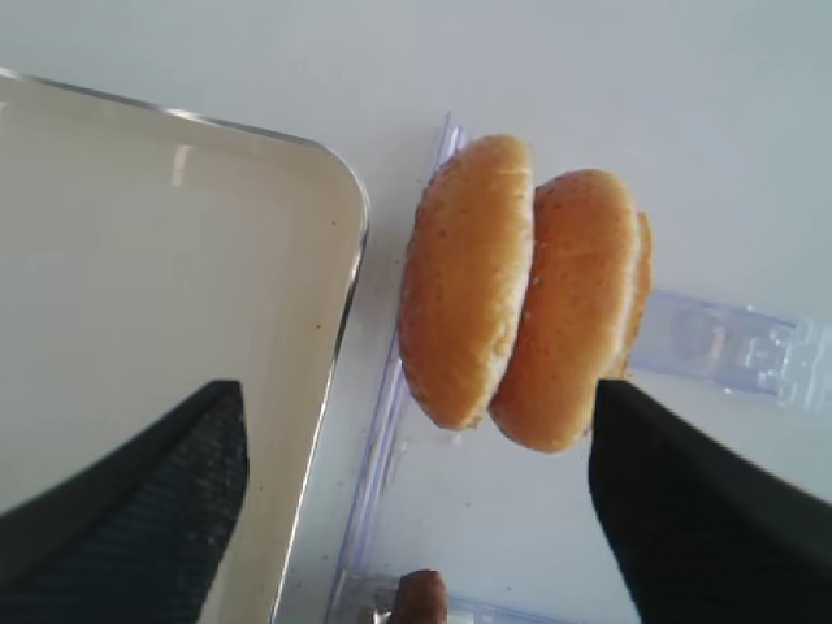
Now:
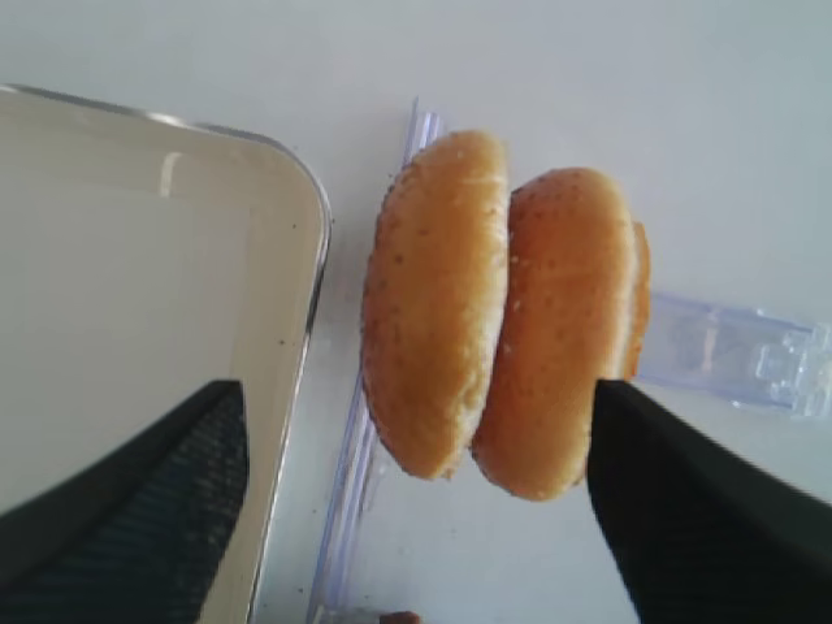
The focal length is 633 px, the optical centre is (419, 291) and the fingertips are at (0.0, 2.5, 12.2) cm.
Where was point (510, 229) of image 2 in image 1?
[534, 212]
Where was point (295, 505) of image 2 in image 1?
[325, 477]
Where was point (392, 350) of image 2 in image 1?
[434, 306]
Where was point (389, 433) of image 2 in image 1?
[424, 383]
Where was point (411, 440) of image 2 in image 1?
[445, 386]
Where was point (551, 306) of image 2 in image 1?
[566, 279]
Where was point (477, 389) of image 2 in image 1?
[505, 339]
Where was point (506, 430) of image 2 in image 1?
[525, 388]
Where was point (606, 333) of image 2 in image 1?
[613, 300]
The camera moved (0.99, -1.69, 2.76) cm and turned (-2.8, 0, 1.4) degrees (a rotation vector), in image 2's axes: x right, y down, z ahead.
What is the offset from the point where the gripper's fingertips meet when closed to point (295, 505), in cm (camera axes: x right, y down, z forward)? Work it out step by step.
Match in image 1: (325, 477)
Lens distortion: small
Corrected for the turn = (325, 477) rotated by (2.8, 0, -1.4) degrees = (330, 446)
Disparity in y = 446 − 505 = -59 px
Pixels from centre = 446 − 291 = 155 px
Depth = (focal length × move down − pixels from centre × move ahead) / disparity = (633 × (-1.69) − 155 × 2.76) / (-59) = (-1069.77 − 427.8) / (-59) = -1497.57 / (-59) = 25.4 cm
Right of the camera = (x − centre x) × depth / focal length = (295 − 419) × 25.4 / 633 = -5.0 cm
Down from the camera = (y − centre y) × depth / focal length = (505 − 291) × 25.4 / 633 = 8.6 cm
Offset = (right, down, depth) − fingertips = (-5.0, 8.6, 25.4) − (0.0, 2.5, 12.2) = (-5.0, 6.1, 13.2) cm
Between the fingers? no
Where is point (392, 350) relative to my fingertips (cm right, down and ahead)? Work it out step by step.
Match in image 1: (434, 306)
Lens distortion: small
Corrected for the turn = (434, 306) rotated by (2.8, 0, -1.4) degrees = (434, 275)
Disparity in y = 275 − 350 = -75 px
Pixels from centre = 275 − 291 = -16 px
Depth = (focal length × move down − pixels from centre × move ahead) / disparity = (633 × (-1.69) − (-16) × 2.76) / (-75) = (-1069.77 − (-44.16)) / (-75) = -1025.61 / (-75) = 13.7 cm
Right of the camera = (x − centre x) × depth / focal length = (392 − 419) × 13.7 / 633 = -0.6 cm
Down from the camera = (y − centre y) × depth / focal length = (350 − 291) × 13.7 / 633 = 1.3 cm
Offset = (right, down, depth) − fingertips = (-0.6, 1.3, 13.7) − (0.0, 2.5, 12.2) = (-0.6, -1.2, 1.5) cm
Between the fingers? no
